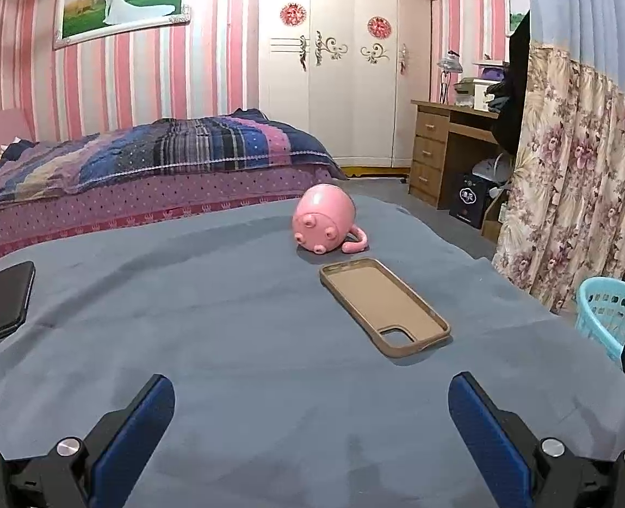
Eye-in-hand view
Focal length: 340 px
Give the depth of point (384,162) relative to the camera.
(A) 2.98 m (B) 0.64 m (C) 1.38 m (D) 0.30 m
A
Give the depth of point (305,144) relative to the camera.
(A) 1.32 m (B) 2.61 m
A
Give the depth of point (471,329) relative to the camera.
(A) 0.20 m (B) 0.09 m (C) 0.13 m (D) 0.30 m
D
